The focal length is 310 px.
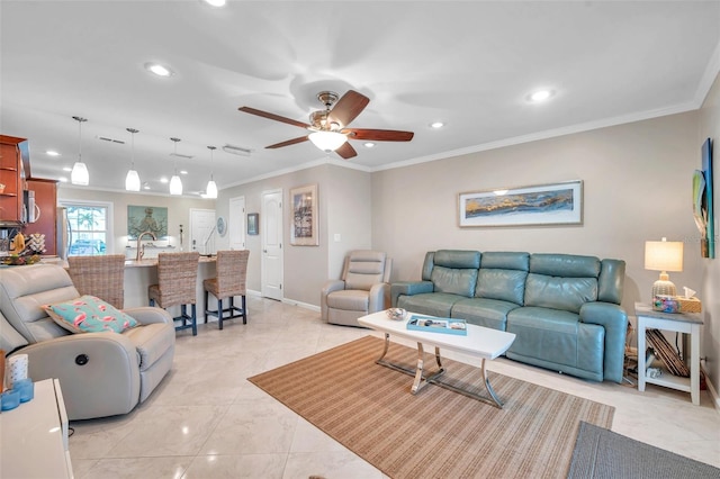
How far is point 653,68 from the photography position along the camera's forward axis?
7.20 ft

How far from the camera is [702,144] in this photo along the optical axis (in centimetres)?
258

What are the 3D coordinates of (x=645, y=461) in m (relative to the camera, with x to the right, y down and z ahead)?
(1.55, 1.21, 1.66)

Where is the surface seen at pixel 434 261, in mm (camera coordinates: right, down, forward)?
(1045, 307, 4270)

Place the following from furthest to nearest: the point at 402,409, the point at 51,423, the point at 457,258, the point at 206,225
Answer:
1. the point at 206,225
2. the point at 457,258
3. the point at 402,409
4. the point at 51,423

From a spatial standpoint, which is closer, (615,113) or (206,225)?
(615,113)

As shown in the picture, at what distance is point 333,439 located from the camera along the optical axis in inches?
74.0

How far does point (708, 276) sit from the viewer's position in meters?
2.46

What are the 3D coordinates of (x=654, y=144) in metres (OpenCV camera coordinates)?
(2.84, -0.92, 2.95)

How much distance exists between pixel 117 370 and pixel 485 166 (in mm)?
4272

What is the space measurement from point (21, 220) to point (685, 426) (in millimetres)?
6550

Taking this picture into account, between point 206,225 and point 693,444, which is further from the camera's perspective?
point 206,225

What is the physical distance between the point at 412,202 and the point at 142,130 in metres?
3.66

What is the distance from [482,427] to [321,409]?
3.57 ft

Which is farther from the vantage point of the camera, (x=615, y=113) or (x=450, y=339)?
(x=615, y=113)

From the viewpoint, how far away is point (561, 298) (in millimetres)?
3135

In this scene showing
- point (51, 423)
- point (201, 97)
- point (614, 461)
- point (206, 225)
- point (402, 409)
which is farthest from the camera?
point (206, 225)

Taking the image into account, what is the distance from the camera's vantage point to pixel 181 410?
217 cm

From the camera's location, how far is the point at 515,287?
136 inches

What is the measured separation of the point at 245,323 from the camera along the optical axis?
168 inches

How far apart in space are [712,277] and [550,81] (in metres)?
1.93

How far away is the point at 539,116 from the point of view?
3092mm

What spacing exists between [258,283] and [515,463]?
5.43 meters
